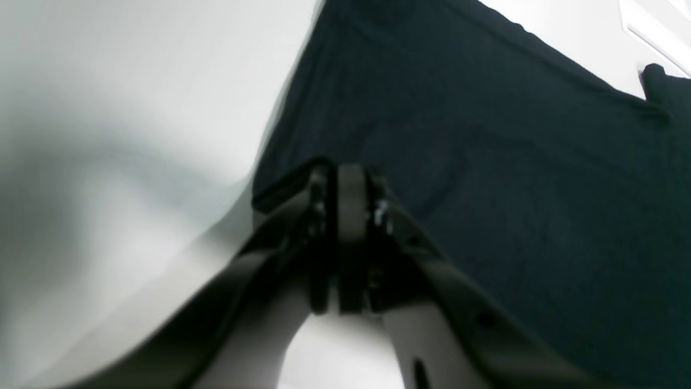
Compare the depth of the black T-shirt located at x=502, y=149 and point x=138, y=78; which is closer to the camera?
point x=138, y=78

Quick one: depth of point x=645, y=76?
about 48.0cm

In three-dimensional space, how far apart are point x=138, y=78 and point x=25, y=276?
about 12.8cm

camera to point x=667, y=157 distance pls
about 42.3cm

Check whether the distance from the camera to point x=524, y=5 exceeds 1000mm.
no

